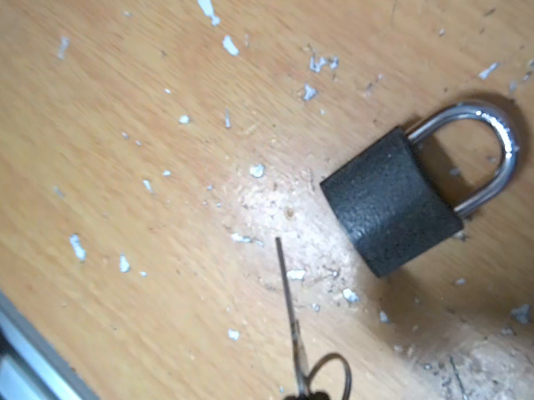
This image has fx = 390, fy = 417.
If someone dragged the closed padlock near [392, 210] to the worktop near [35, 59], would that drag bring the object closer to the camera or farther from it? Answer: farther
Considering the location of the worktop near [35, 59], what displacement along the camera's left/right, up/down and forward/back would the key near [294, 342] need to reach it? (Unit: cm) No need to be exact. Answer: 11 left; 10 up; 3 forward
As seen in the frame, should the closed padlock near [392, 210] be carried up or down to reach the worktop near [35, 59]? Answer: up
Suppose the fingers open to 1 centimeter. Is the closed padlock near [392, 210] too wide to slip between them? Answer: yes
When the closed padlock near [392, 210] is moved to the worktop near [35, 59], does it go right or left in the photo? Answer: left
